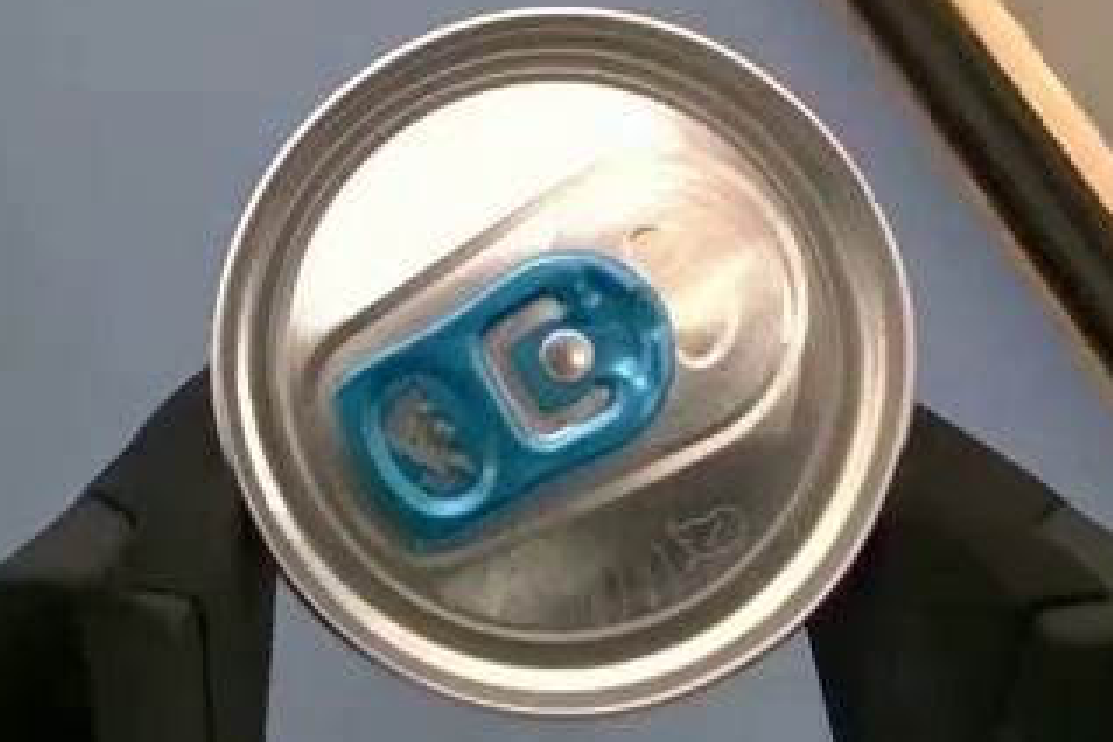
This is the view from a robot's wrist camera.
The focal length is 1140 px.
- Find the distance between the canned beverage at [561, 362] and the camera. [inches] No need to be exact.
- It's about 3 in away.
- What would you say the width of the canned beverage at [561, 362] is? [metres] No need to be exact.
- Best guess: 0.05 m.
